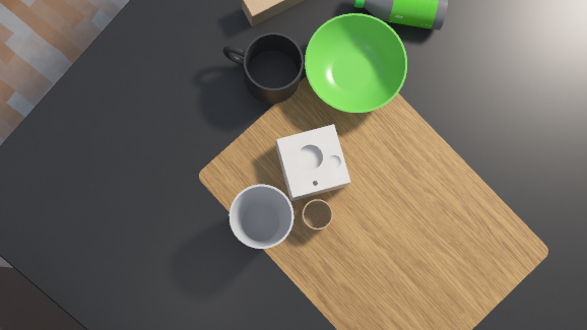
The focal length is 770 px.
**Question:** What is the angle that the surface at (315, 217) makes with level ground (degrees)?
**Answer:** 0°.

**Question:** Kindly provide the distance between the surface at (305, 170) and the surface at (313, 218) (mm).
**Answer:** 83 mm.

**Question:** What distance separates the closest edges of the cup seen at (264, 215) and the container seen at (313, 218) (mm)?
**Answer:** 26 mm.

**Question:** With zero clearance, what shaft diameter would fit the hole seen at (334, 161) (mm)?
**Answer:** 19 mm.

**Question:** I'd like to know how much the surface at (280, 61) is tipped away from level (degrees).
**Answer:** 0°.

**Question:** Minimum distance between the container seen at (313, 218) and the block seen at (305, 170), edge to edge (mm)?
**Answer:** 10 mm.

